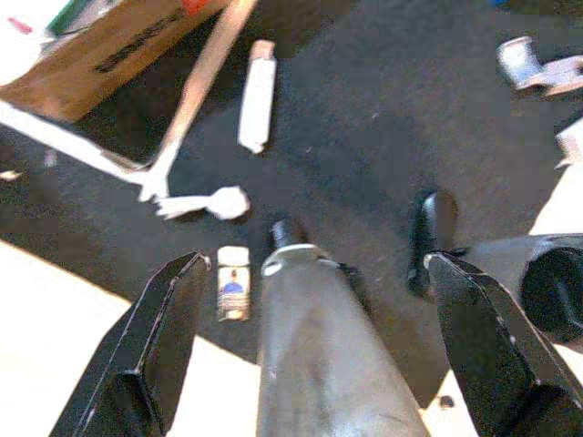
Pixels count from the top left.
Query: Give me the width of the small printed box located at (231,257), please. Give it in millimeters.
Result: 52 mm.
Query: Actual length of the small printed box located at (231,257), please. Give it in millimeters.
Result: 125 mm.
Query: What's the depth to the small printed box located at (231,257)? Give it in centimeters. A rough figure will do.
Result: 61 cm.
